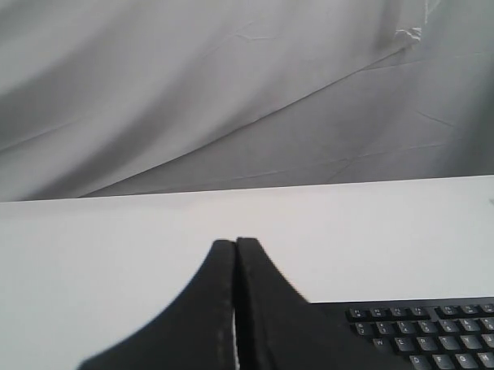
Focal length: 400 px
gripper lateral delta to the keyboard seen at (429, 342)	right 11.3 centimeters
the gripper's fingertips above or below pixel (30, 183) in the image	below
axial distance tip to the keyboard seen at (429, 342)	8.6 centimeters
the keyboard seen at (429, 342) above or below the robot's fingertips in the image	below
